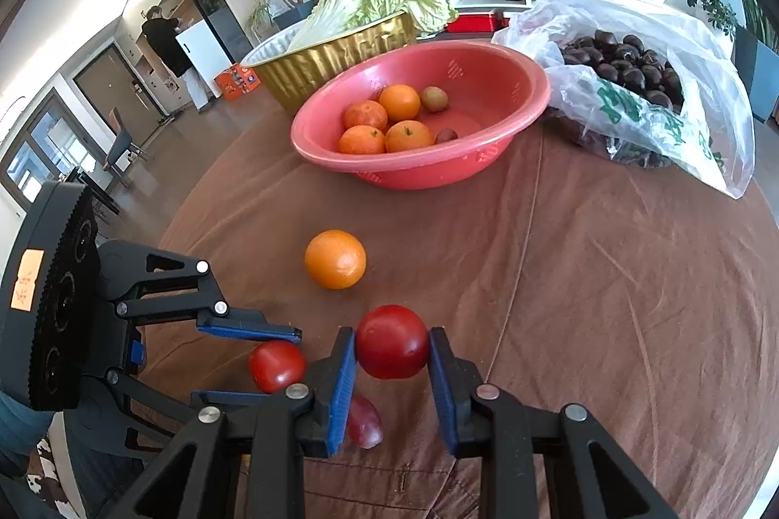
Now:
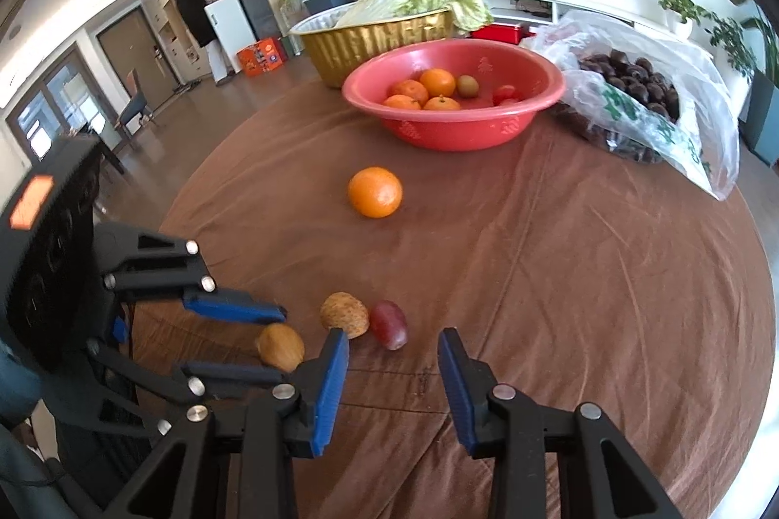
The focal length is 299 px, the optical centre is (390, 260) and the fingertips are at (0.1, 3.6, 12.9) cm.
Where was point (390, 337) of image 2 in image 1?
[364, 439]
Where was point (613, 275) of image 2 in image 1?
[621, 330]
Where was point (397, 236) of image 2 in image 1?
[366, 308]
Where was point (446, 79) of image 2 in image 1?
[409, 96]
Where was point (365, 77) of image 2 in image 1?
[316, 110]
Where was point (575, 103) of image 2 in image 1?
[564, 106]
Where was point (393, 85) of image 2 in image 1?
[351, 110]
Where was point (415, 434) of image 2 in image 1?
out of view
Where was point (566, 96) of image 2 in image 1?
[552, 98]
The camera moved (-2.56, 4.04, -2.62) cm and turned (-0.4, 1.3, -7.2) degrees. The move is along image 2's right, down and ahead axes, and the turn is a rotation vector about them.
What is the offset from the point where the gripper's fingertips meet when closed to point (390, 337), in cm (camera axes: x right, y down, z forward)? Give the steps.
Same point in image 1: (364, 439)
Lens distortion: too large to triangulate
Depth by eye ≈ 14.5 cm
Right of the camera = (x - centre x) × depth / focal length = (390 - 390) × 14.5 / 299 = 0.0 cm
Down from the camera = (y - centre y) × depth / focal length = (337 - 260) × 14.5 / 299 = 3.7 cm
Offset = (right, down, depth) - fingertips = (0.0, 3.7, 14.5) - (0.1, 3.6, 12.9) = (-0.1, 0.1, 1.6) cm
Between the fingers? maybe
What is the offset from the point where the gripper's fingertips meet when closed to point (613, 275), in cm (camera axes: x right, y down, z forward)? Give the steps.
Same point in image 1: (621, 330)
Lens distortion: too large to triangulate
Depth by eye ≈ 14.5 cm
Right of the camera ≈ 13.5 cm
Down from the camera ≈ 0.9 cm
Offset = (right, down, depth) - fingertips = (13.5, 0.9, 14.5) - (0.1, 3.6, 12.9) = (13.4, -2.7, 1.6) cm
Between the fingers? no
